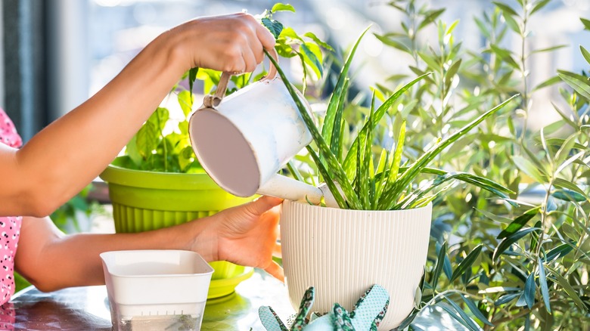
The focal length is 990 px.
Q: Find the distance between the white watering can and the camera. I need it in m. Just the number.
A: 1.2
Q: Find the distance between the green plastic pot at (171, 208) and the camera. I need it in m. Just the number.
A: 1.5
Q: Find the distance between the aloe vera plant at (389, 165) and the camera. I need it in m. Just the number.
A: 1.3
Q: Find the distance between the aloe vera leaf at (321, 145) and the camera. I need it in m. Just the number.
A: 1.2
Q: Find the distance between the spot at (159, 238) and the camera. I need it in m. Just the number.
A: 1.5
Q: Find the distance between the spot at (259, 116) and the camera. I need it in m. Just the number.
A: 1.2
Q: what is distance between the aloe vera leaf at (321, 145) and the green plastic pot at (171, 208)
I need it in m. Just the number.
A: 0.4
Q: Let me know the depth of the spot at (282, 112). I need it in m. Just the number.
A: 1.2
